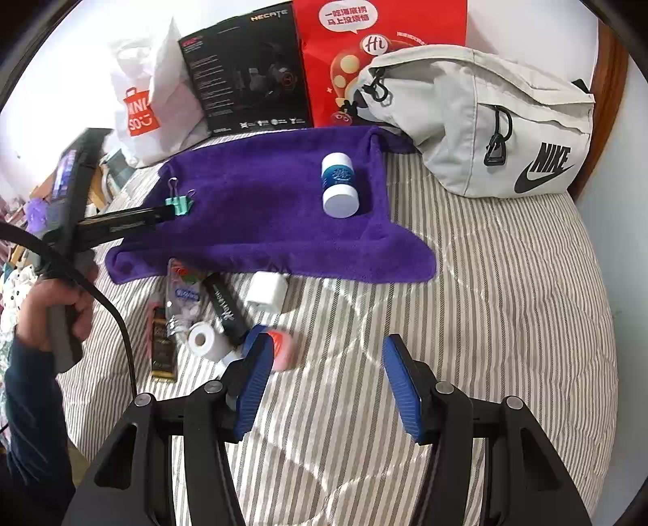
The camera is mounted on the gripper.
The blue-and-white stick tube located at (340, 203) width? (Unit: centimeters) Digits only. 3.3
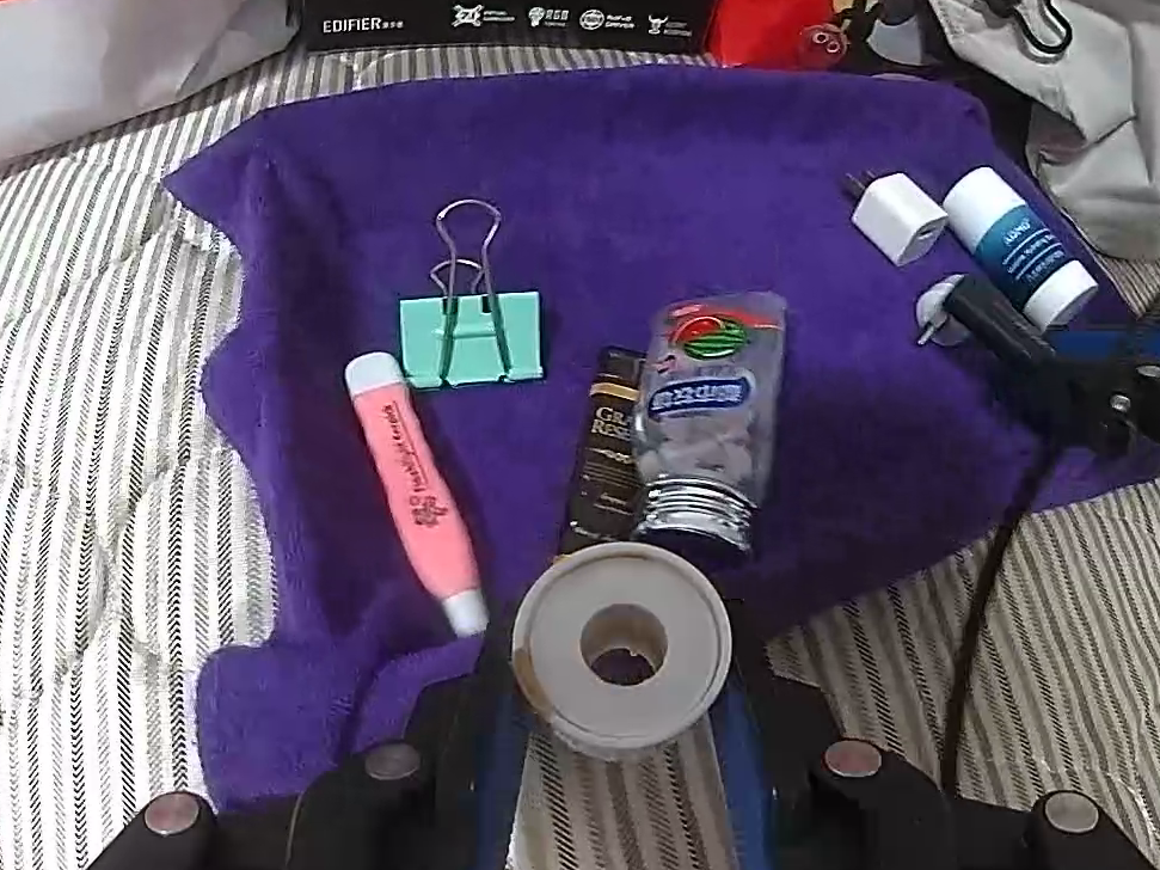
The white tape roll located at (619, 610) width? (Unit: centimeters) Digits only. 3.0
